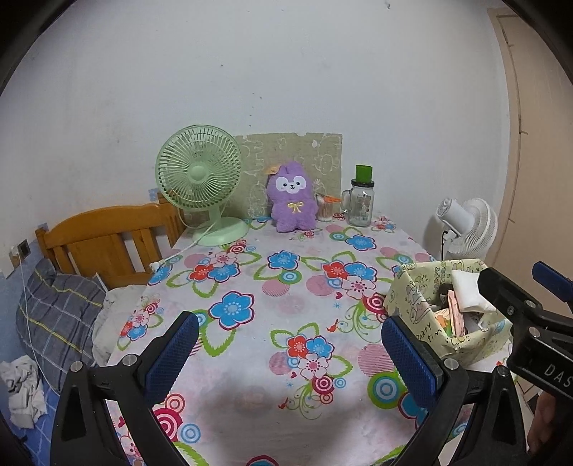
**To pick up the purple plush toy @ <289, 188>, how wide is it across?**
124mm

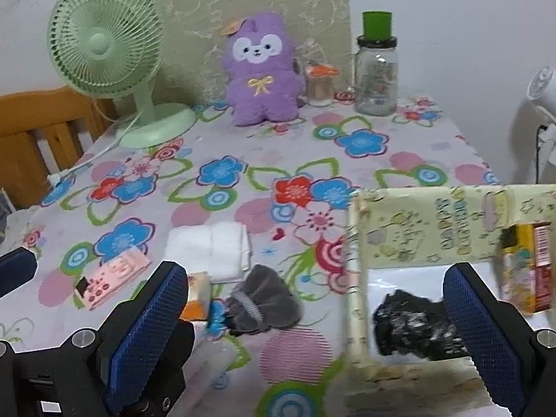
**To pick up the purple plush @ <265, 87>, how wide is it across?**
123mm

